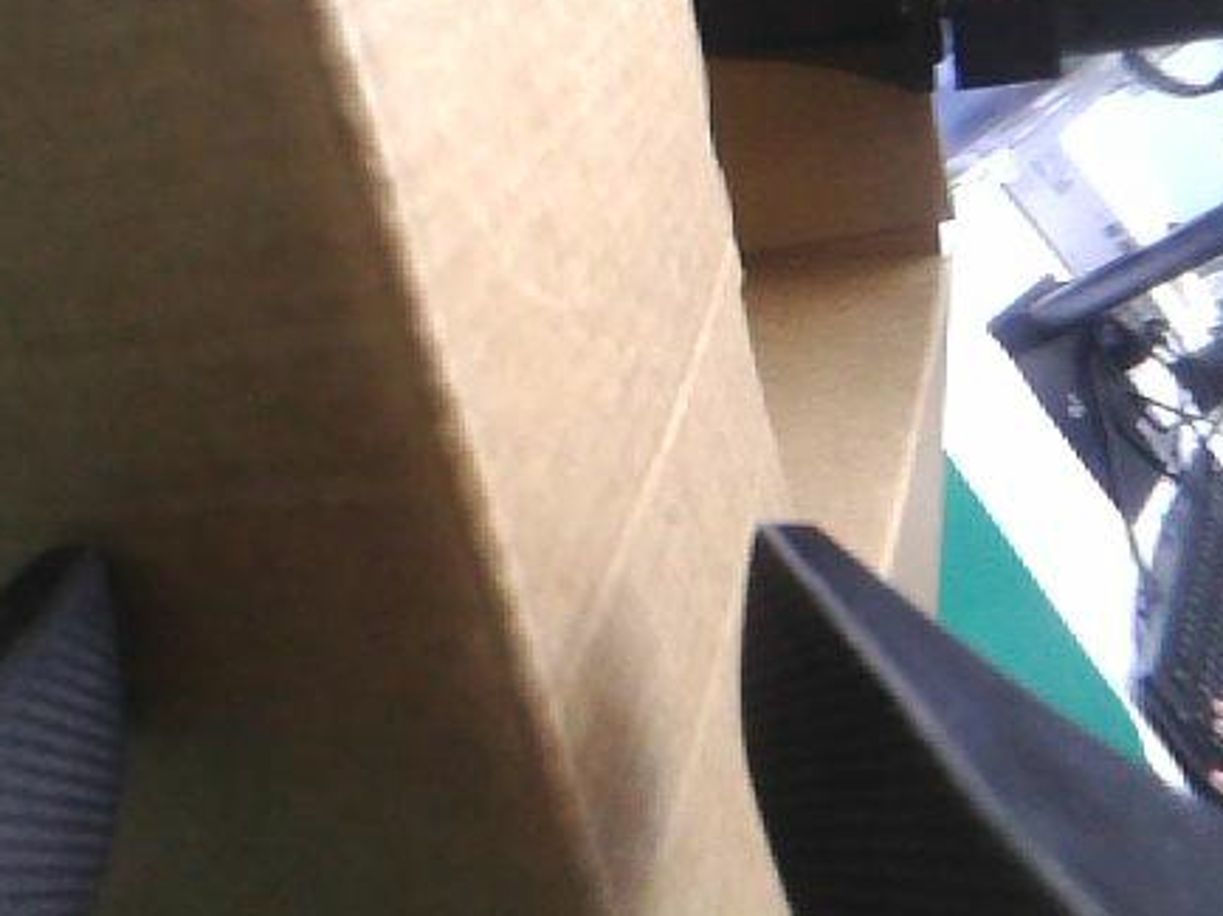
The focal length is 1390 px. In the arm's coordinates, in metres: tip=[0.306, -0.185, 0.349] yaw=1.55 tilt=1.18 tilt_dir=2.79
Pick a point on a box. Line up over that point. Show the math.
Box: pixel (119, 102)
Going straight down, the gripper lands at: (435, 637)
Error right in the image ≈ -0.044 m
Error up in the image ≈ 0.020 m
Image right, in the arm's axes = (cos(yaw), sin(yaw)) = (cos(1.55), sin(1.55)) = (0.021, 1.000)
Image up, in the arm's axes = (-sin(yaw), cos(yaw)) = (-1.000, 0.021)
Move = error right × image right + error up × image up = -0.044 × (0.021, 1.000) + 0.020 × (-1.000, 0.021) = (-0.021, -0.044) m
Target = tip + move = (0.306, -0.185) + (-0.021, -0.044) = (0.285, -0.229) m
Length of the move = √((-0.021)² + (-0.044)²) = 0.049 m
Lined up before moving (within 0.02 m)? 0.049 ≥ 0.02, so no
